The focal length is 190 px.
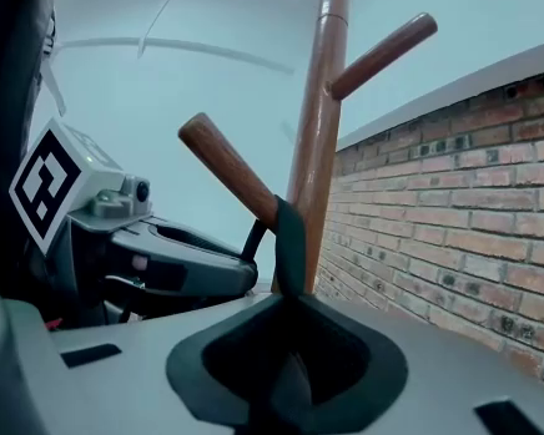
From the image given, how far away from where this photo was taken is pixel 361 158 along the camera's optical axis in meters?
0.896

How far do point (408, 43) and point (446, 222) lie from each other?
0.564 metres

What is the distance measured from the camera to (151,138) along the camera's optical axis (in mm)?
1167

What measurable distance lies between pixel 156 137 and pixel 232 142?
54.6 centimetres

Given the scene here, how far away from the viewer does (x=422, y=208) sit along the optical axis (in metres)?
0.515

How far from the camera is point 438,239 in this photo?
44.6 cm

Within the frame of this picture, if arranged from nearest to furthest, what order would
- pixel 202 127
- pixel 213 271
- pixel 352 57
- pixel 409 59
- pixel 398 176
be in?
pixel 202 127 < pixel 213 271 < pixel 409 59 < pixel 398 176 < pixel 352 57

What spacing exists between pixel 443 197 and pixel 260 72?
1448 mm

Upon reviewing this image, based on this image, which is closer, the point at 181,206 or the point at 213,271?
the point at 213,271

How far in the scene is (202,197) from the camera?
1282 millimetres

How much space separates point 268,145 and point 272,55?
76.0cm

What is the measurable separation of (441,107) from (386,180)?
360 millimetres

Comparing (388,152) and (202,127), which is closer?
(202,127)

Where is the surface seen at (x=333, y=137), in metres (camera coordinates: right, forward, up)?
(0.046, 0.130, 0.060)

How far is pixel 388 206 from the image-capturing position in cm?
67.7

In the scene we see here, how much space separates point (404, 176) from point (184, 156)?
51.37 inches

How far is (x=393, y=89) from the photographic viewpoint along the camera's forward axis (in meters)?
0.503

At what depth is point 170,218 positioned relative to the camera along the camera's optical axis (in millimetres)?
1259

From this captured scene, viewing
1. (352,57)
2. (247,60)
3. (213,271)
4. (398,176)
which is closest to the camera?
(213,271)

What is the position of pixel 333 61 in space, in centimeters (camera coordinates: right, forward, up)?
(5.0, 12.6, 13.4)

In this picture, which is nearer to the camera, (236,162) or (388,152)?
(236,162)

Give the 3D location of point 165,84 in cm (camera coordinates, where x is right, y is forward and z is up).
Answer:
(-80.6, 111.7, 95.3)

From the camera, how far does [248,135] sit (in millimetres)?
1277
